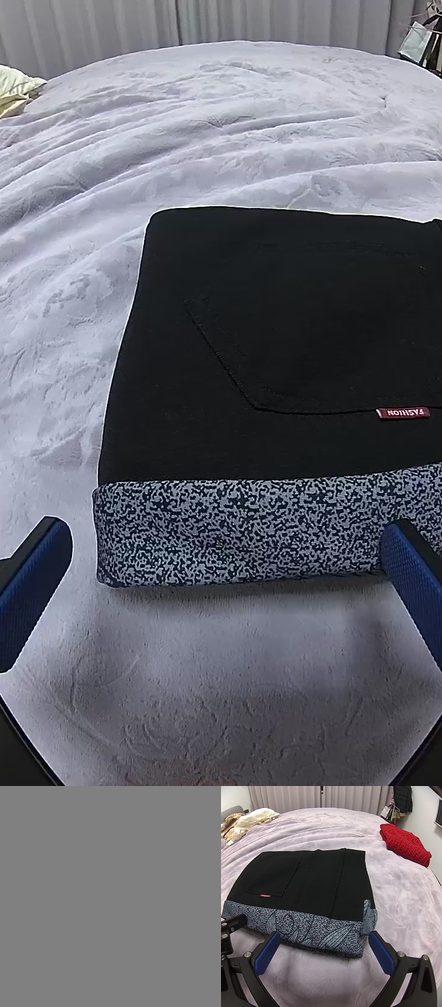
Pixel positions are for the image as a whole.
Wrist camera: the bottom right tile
The range from the camera to the folded red knit seen at x=404, y=843 is 27 cm.
The camera sees the spot at pixel x=413, y=895 at a depth of 20 cm.
The actual distance between the folded red knit seen at x=404, y=843 and the spot at pixel x=329, y=966 is close to 42 cm.
The segment joining the spot at pixel x=413, y=895 and the spot at pixel x=246, y=896 has a length of 35 cm.
